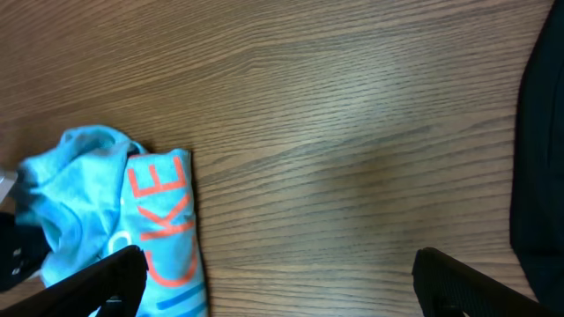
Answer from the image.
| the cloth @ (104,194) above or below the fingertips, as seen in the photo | above |
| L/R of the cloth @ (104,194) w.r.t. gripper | left |
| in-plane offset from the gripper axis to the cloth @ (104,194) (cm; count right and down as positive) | (-18.8, 9.1) |
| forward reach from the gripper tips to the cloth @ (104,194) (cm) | 18.7 |
